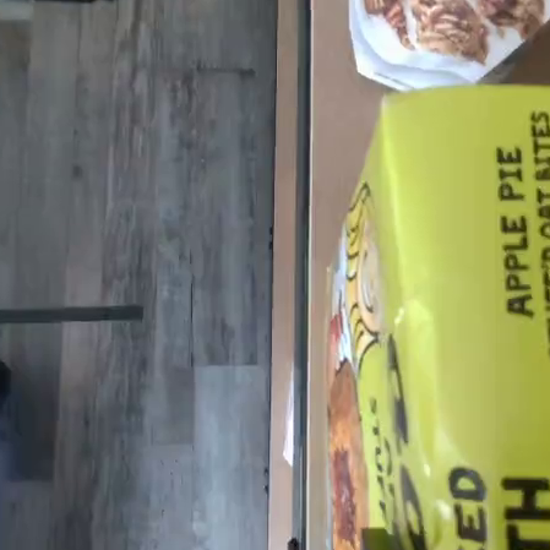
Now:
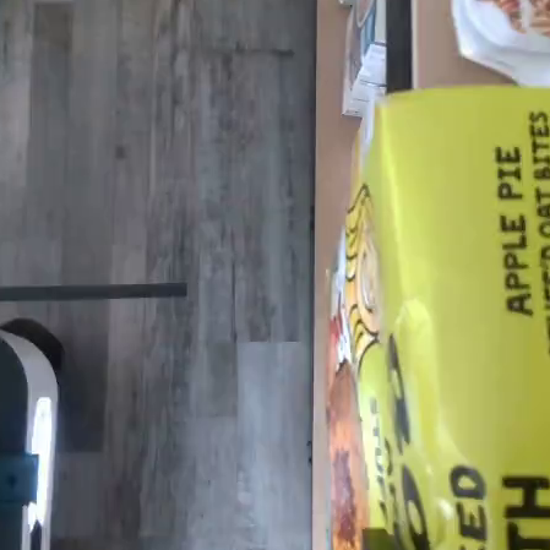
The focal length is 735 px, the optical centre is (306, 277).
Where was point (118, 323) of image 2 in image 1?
[71, 347]
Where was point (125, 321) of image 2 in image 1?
[79, 345]
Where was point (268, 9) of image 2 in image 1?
[230, 28]
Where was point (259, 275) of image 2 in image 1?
[217, 297]
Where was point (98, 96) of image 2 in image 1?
[55, 115]
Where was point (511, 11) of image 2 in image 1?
[399, 26]
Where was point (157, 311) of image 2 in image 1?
[112, 334]
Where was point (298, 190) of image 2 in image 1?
[258, 211]
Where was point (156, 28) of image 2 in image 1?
[115, 47]
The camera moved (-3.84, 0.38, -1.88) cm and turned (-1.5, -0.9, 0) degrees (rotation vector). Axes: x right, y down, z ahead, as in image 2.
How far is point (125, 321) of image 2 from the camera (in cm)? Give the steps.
Match in image 1: (79, 345)
Lens distortion: small
Without the rotation = (79, 345) rotated by (1.5, 0.9, 0) degrees = (92, 325)
Shift in x = 92 − 125 = -33 px
Pixels from centre = 92 − 306 = -214 px
Depth = (focal length × move right − pixels from centre × move ahead) / shift = (735 × (-3.84) − (-214) × (-1.88)) / (-33) = (-2822.4 − 402.32) / (-33) = -3224.72 / (-33) = 97.7 cm
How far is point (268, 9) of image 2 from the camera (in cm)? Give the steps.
Match in image 1: (230, 28)
Lens distortion: small
Without the rotation = (230, 28) rotated by (1.5, 0.9, 0) degrees = (241, 7)
Shift in x = 241 − 268 = -27 px
Pixels from centre = 241 − 306 = -65 px
Depth = (focal length × move right − pixels from centre × move ahead) / shift = (735 × (-3.84) − (-65) × (-1.88)) / (-27) = (-2822.4 − 122.2) / (-27) = -2944.6 / (-27) = 109.1 cm
